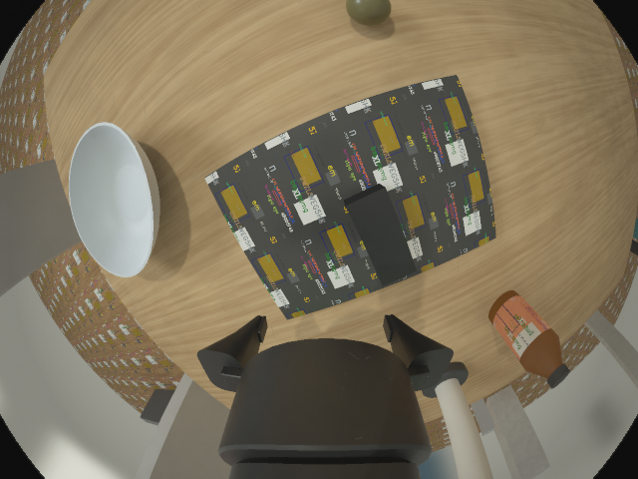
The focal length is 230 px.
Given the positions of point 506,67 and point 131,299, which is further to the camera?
point 131,299

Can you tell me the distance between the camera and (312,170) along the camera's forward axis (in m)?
0.18

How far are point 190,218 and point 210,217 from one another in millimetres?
26

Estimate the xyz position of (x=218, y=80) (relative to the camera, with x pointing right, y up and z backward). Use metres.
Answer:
(-0.095, 0.151, -0.163)

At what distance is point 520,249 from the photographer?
0.707ft

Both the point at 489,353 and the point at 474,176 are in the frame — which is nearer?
the point at 474,176

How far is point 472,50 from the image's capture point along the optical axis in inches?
5.35

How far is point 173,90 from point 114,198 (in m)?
0.16

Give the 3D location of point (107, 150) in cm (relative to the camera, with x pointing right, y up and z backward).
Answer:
(-24.9, 10.5, -16.7)

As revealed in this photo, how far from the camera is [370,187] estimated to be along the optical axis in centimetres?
17.9

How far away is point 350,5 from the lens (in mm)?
112

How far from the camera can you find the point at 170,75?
15.7 cm

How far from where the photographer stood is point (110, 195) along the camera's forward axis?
202 mm

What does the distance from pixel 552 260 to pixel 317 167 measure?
38.6 cm

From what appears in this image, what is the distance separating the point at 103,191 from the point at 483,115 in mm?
455

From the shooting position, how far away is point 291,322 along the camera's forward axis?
0.26m

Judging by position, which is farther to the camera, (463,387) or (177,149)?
(463,387)
